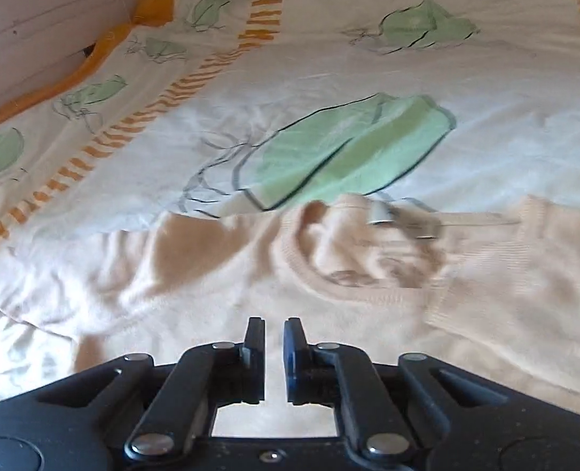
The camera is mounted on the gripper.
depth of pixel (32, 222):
46.6 cm.
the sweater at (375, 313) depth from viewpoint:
22.5 cm.
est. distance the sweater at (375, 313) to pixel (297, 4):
91.7 cm.
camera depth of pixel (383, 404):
7.0 cm.
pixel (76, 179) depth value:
55.2 cm.
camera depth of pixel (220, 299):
26.9 cm.
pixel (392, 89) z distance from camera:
52.1 cm.
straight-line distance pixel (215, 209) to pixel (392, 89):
31.7 cm.
